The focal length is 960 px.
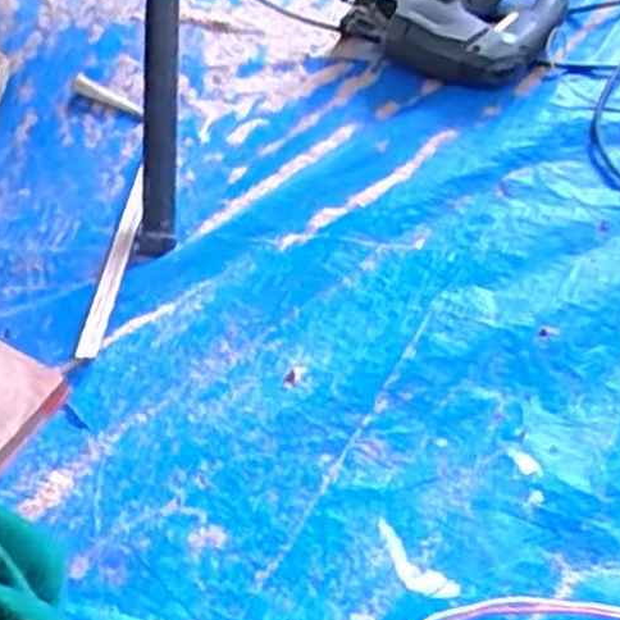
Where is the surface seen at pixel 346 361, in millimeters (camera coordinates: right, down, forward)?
(30, 43, 796)

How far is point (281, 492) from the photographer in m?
0.728

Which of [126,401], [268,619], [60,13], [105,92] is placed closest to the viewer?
[268,619]

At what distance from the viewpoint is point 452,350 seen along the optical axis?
797 mm

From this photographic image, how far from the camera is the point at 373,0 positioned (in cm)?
107.6

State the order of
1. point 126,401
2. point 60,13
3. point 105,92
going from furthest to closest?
1. point 60,13
2. point 105,92
3. point 126,401

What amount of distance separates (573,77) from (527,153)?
148mm

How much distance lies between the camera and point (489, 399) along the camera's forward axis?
2.539 ft

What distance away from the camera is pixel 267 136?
0.994 metres

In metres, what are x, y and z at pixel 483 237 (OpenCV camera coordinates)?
(0.159, -0.067, 0.891)

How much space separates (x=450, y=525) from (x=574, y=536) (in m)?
0.087

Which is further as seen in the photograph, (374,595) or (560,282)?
(560,282)

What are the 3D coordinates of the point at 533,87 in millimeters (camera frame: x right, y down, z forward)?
(235, -234, 1020)

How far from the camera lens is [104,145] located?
38.61 inches

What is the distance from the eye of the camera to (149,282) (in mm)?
863

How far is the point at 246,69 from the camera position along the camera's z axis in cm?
108.2

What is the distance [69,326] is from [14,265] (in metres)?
0.098

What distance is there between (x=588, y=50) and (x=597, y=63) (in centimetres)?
3.2

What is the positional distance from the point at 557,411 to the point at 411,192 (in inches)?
10.39

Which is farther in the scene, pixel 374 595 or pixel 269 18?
pixel 269 18

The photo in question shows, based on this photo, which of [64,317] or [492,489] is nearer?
[492,489]

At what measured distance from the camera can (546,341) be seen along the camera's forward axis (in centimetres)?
79.8

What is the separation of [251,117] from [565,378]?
446mm
